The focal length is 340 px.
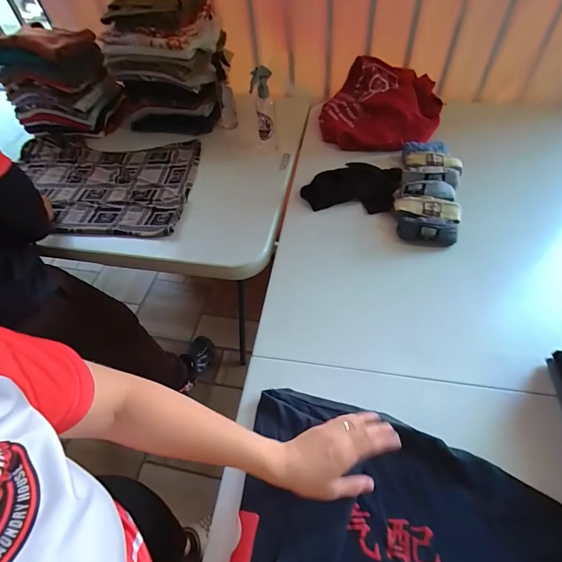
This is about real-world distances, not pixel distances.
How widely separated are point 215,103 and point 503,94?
904mm

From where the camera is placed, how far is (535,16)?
0.919 m

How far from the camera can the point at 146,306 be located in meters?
1.550

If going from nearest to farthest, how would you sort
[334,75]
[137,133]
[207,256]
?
[207,256], [137,133], [334,75]

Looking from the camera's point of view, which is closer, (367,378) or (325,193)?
(367,378)

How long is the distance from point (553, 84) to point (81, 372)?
4.645 feet

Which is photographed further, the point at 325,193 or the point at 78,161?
the point at 78,161

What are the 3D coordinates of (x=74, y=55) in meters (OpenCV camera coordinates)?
(-0.546, -0.598, 0.890)

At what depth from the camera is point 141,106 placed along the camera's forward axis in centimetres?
100.9

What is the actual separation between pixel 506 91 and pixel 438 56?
24.1 centimetres

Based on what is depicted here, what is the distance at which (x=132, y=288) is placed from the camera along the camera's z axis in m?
1.545

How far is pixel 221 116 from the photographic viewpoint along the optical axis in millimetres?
1017

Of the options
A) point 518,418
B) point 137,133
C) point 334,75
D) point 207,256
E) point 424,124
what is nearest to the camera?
point 518,418

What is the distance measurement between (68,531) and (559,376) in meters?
0.611

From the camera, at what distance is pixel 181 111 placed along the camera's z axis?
0.981 metres

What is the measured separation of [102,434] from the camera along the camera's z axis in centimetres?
33.9

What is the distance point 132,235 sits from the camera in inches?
29.89

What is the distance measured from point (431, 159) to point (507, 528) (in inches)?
28.17

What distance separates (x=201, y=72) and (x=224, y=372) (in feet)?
3.312

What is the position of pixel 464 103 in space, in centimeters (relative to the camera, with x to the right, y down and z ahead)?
(59.3, -57.5, 108.7)

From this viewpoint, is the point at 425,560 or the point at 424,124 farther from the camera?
the point at 424,124

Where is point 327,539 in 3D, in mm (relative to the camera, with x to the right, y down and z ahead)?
(57, 314, 408)

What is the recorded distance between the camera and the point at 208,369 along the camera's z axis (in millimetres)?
1316
